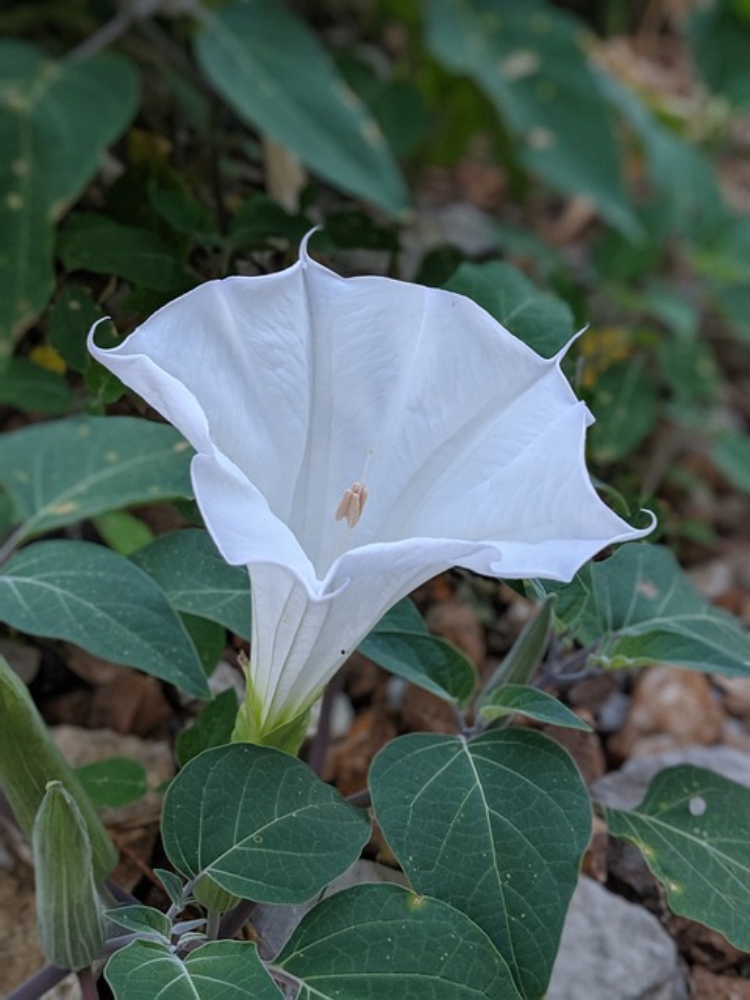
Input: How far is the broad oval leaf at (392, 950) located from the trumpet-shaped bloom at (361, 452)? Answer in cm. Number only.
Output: 13.5
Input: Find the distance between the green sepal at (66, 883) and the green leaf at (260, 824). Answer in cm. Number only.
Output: 5.1
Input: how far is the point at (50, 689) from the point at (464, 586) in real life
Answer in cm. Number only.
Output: 17.5
